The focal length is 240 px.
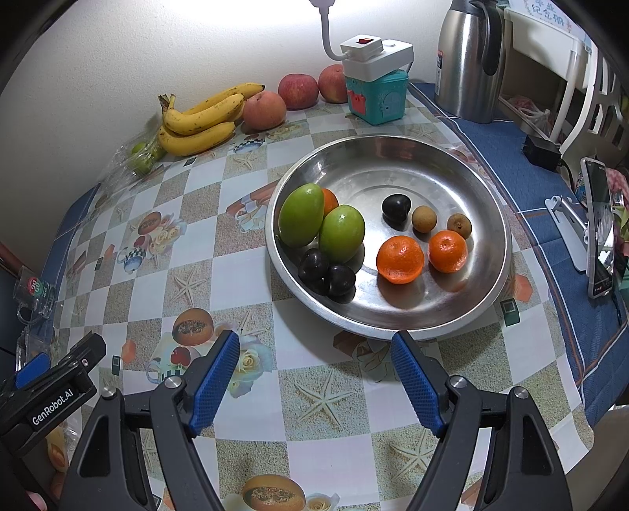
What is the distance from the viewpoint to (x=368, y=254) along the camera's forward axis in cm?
21.9

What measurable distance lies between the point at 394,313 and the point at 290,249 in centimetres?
10.4

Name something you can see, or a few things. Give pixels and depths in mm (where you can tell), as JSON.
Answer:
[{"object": "steel flask", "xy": [470, 59]}, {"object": "power strip", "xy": [382, 61]}, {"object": "stand", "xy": [567, 234]}, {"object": "steel bowl", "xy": [452, 165], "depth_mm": 222}]

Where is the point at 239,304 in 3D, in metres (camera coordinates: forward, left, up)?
(0.219, 0.070, -0.033)

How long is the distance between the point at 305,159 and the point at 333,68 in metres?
0.26

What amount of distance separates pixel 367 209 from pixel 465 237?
0.345 feet

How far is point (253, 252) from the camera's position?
9.56 inches

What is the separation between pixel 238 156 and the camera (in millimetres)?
324

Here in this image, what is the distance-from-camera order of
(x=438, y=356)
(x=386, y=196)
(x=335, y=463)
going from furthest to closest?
(x=386, y=196) → (x=438, y=356) → (x=335, y=463)

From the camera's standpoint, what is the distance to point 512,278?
0.18 m

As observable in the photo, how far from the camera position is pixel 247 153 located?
1.062 feet

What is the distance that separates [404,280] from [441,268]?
0.04 m

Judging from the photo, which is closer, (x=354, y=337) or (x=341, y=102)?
(x=354, y=337)

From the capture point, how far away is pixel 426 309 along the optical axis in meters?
0.18

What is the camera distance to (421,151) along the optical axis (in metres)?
0.24

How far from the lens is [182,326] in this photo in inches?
8.59

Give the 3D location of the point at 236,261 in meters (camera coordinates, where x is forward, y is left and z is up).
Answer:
(0.242, 0.080, 0.009)

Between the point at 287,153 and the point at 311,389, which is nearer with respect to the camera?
the point at 311,389
